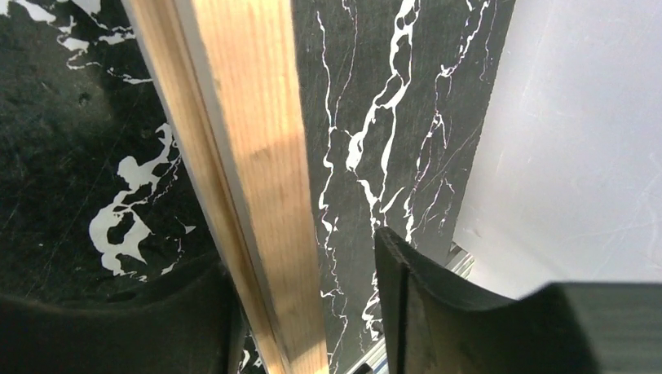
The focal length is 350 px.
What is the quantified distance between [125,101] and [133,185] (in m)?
0.026

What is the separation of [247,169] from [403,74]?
11.7cm

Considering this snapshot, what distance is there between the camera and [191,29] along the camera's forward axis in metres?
0.065

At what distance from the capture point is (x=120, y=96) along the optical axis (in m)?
0.092

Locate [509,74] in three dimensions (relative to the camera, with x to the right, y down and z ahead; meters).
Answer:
(0.147, -0.093, 0.290)

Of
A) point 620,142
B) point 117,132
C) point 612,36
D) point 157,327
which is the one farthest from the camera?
point 620,142

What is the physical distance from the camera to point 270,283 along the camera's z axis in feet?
0.342

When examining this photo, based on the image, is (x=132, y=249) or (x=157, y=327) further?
(x=132, y=249)

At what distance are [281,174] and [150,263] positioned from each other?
0.068 m

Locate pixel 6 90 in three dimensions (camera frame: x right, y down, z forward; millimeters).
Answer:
(-70, -21, 77)

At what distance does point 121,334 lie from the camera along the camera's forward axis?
5.1 cm

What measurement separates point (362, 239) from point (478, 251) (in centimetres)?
26.8

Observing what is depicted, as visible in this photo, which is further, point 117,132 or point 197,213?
point 197,213

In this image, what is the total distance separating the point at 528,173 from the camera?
0.325m

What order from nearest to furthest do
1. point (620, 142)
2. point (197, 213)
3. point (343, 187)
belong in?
point (197, 213)
point (343, 187)
point (620, 142)

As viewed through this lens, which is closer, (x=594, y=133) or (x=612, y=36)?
(x=612, y=36)

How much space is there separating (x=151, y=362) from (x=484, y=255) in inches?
17.00

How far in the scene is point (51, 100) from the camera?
0.272ft

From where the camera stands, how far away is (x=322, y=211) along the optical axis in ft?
0.590

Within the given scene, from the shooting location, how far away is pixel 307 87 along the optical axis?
13.5 cm

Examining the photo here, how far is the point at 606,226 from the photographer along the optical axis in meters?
0.296

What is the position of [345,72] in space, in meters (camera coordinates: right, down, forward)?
(0.006, -0.047, 0.145)

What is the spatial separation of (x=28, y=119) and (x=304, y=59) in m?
0.082
